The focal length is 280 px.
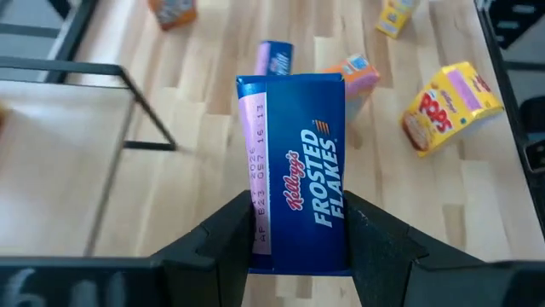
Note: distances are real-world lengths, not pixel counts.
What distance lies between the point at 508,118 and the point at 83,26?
29.47 inches

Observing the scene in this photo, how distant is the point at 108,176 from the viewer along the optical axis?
0.793 feet

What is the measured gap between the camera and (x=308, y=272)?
0.090m

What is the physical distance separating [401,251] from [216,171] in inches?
14.04

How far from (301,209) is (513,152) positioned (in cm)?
49.5

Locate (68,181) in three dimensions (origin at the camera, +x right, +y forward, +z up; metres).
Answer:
(-0.179, 0.237, -0.022)

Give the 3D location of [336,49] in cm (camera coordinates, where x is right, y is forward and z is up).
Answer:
(11.2, 49.3, 19.1)

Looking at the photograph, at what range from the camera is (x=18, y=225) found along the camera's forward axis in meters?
0.222

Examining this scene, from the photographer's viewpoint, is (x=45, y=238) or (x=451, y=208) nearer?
(x=45, y=238)

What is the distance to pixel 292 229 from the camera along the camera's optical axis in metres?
0.089

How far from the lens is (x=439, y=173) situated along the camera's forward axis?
409mm

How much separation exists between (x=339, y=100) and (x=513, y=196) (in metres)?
0.454

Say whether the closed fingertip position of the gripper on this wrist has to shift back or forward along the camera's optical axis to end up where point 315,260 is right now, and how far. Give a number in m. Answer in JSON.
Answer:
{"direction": "back", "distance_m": 0.021}

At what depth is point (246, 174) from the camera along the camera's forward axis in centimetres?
40.0

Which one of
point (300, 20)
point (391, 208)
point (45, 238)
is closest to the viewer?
point (45, 238)

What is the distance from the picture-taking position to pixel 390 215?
0.269 ft

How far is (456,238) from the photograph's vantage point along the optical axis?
1.227 feet

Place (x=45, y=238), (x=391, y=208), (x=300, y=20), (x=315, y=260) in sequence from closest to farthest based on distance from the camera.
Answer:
1. (x=315, y=260)
2. (x=45, y=238)
3. (x=391, y=208)
4. (x=300, y=20)

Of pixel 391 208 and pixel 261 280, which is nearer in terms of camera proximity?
pixel 261 280

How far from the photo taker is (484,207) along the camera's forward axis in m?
0.391

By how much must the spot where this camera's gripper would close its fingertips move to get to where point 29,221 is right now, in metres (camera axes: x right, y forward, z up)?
(-0.211, 0.114, -0.034)

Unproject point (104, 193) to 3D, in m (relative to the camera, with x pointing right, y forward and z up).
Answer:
(-0.147, 0.236, -0.032)

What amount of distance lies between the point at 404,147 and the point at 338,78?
1.235 feet

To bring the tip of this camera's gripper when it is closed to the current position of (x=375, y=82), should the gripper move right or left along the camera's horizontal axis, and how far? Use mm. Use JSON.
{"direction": "right", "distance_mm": 108}

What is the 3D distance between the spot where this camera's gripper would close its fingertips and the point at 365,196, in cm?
31.0

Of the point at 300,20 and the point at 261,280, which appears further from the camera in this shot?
the point at 300,20

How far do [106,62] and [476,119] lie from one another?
0.552m
